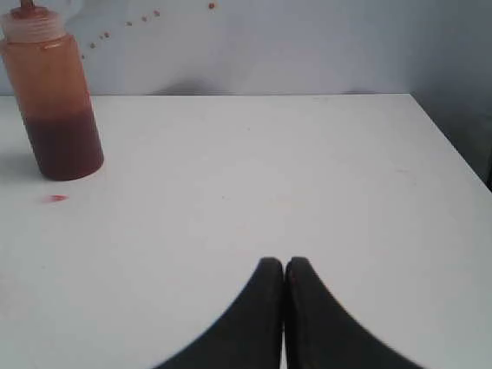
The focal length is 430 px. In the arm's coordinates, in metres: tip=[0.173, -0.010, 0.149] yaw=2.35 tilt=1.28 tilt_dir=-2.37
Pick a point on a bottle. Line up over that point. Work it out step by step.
Bottle: at (52, 95)
Going straight down, the gripper lands: below the picture
Error right in the picture ≈ -0.203 m
Error up in the picture ≈ 0.296 m
Picture right, in the arm's axes = (cos(yaw), sin(yaw)) = (cos(2.35), sin(2.35)) = (-0.703, 0.711)
Picture up, in the arm's axes = (-sin(yaw), cos(yaw)) = (-0.711, -0.703)
Move = error right × picture right + error up × picture up = -0.203 × (-0.703, 0.711) + 0.296 × (-0.711, -0.703) = (-0.068, -0.352) m
New position = tip + move = (0.173, -0.010) + (-0.068, -0.352) = (0.105, -0.362) m
Length of the move = √((-0.068)² + (-0.352)²) = 0.359 m
Lined up before the move (within 0.02 m)? 0.359 ≥ 0.02, so no
